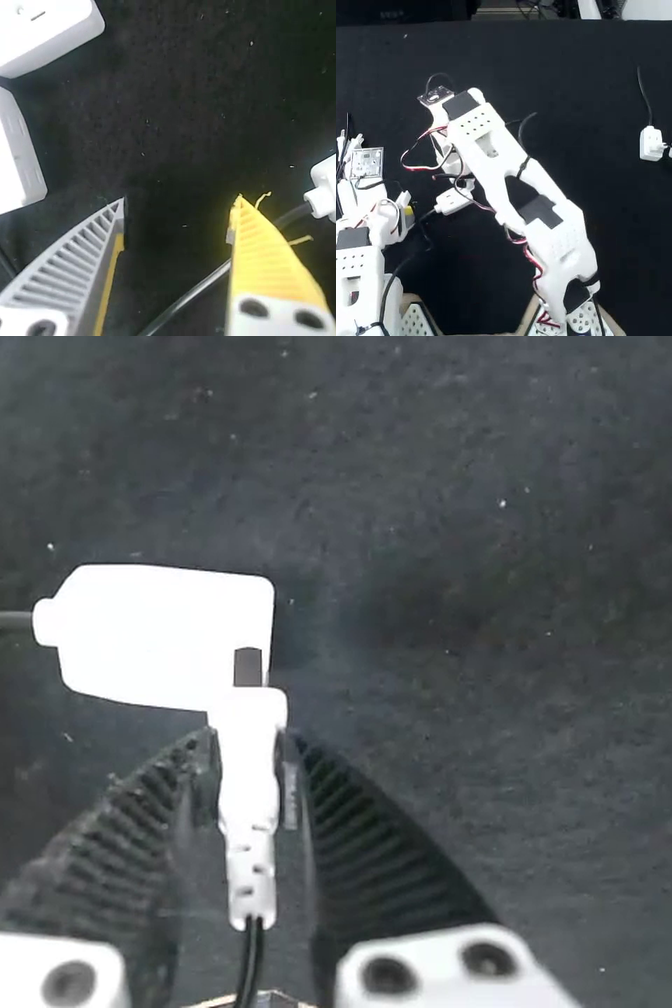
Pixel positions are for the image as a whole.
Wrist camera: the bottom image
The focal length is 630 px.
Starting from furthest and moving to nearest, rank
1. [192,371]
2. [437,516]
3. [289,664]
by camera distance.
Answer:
[289,664] > [437,516] > [192,371]

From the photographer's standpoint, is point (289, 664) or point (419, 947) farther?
point (289, 664)

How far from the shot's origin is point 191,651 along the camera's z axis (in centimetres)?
14.2

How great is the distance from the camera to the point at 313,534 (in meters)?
0.15

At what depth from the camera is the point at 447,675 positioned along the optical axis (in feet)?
0.56

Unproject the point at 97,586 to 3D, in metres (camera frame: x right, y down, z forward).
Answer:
(-0.055, -0.019, 0.142)

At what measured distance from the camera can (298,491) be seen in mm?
141

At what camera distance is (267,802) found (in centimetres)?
12.2

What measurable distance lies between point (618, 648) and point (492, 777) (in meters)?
0.05

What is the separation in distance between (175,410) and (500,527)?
0.08 metres

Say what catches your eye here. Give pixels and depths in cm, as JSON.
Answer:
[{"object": "white outlet socket", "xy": [165, 636], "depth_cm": 14.1}, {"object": "white two-prong plug", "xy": [248, 803], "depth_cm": 12.1}]

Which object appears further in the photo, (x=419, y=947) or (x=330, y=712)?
(x=330, y=712)

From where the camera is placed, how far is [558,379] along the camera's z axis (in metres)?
0.13

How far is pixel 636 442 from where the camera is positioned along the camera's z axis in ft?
0.46

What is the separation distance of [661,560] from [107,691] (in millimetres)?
134

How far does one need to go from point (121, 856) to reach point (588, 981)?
222mm

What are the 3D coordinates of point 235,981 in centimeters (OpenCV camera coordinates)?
(-4.0, 12.2, 25.1)

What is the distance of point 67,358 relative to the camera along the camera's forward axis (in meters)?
0.12
